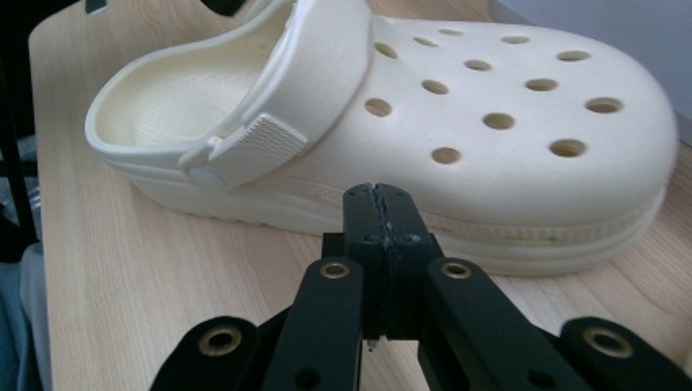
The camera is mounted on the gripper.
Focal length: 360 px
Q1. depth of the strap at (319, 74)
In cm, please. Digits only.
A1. 10.5

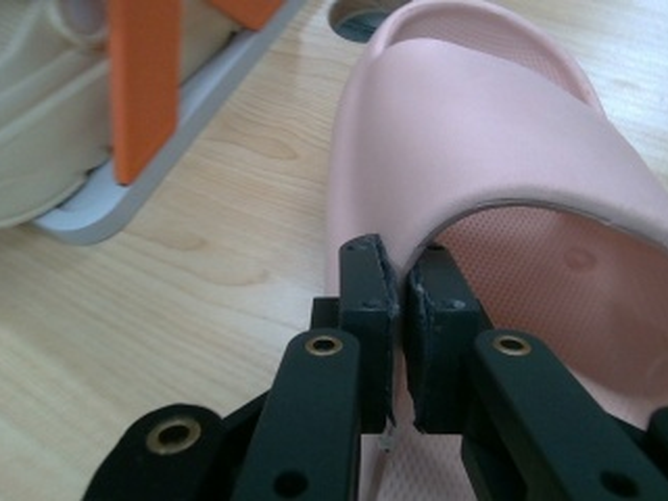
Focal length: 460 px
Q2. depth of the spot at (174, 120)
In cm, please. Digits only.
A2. 21.1

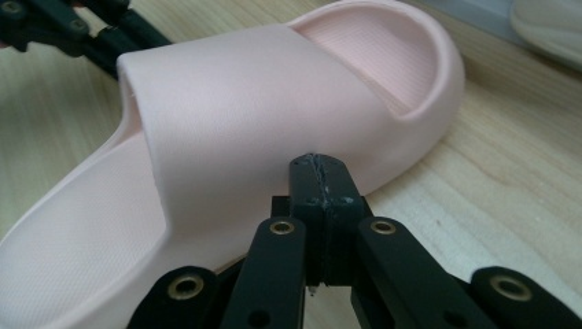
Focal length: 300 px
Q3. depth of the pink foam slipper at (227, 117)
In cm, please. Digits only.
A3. 9.6

